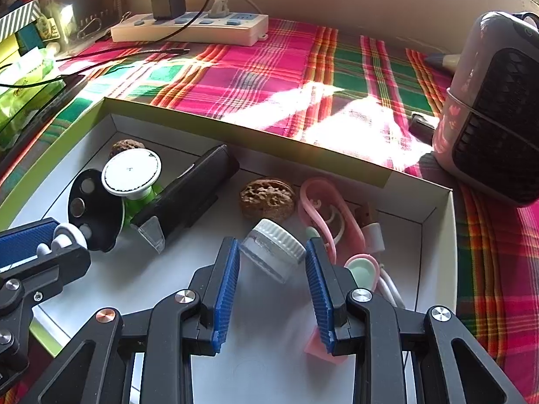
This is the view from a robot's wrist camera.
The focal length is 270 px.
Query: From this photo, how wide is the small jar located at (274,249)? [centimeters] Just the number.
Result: 2.7
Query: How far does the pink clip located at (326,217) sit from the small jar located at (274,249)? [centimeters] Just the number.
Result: 3.8
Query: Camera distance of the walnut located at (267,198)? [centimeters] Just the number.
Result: 13.0
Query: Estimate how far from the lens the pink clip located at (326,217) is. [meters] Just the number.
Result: 0.135
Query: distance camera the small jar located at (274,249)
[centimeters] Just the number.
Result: 11.0
